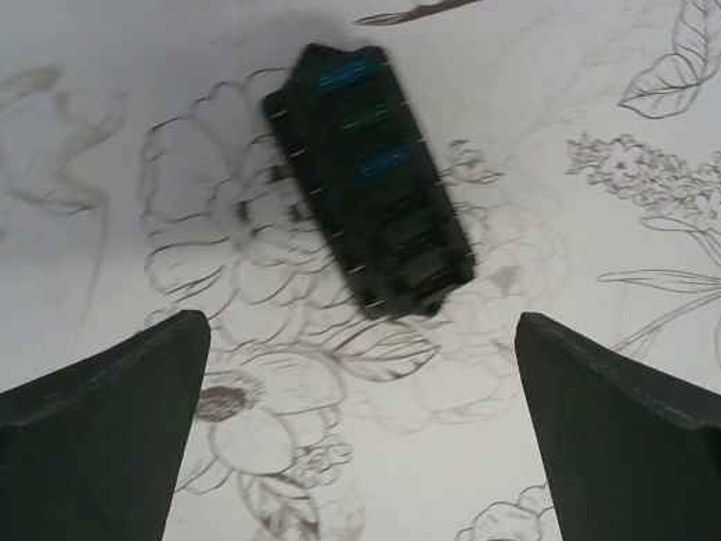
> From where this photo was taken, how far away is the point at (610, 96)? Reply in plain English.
From the lens, the point at (610, 96) is about 0.229m away.
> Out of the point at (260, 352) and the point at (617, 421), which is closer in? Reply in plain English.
Of the point at (260, 352) and the point at (617, 421), the lower depth value goes to the point at (617, 421).
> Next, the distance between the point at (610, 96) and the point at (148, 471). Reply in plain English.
The actual distance between the point at (610, 96) and the point at (148, 471) is close to 0.224m.
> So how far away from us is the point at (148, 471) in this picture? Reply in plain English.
Along the camera's viewing axis, the point at (148, 471) is 0.110m out.
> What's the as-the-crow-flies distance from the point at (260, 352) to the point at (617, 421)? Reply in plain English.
Going straight from the point at (260, 352) to the point at (617, 421) covers 0.151m.
